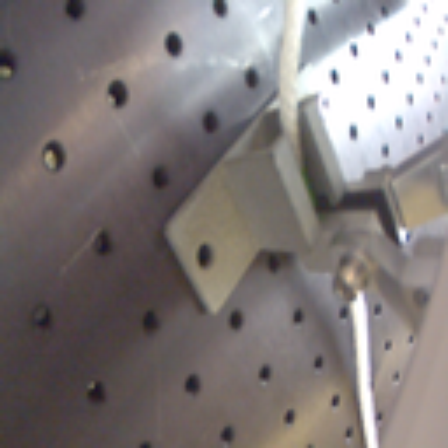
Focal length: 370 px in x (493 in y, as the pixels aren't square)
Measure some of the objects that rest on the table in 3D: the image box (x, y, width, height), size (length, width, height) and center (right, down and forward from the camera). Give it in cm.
1. gray metal bracket: [168, 108, 150, 204]; [5.2, 3.0, 2.8]; [1.1, -0.3, 12.2] cm

